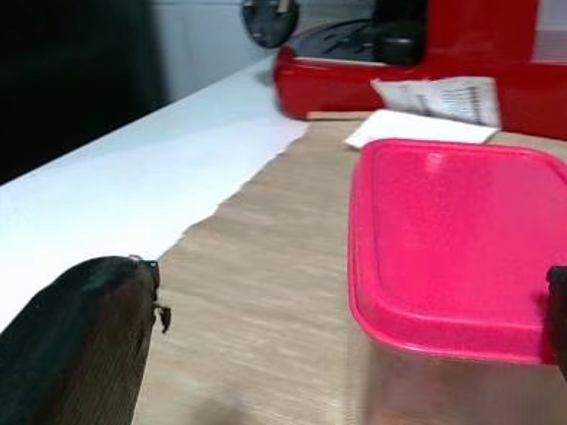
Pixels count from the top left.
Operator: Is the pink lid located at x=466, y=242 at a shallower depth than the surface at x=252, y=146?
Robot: yes
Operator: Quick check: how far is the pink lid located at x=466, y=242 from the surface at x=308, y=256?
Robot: 12.6cm
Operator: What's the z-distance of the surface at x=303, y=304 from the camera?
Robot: Estimated at 22.2cm.
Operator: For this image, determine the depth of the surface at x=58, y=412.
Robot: 6.2cm, roughly.
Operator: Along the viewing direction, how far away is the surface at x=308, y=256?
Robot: Roughly 25.2cm from the viewpoint.
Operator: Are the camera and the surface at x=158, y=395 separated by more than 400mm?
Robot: no
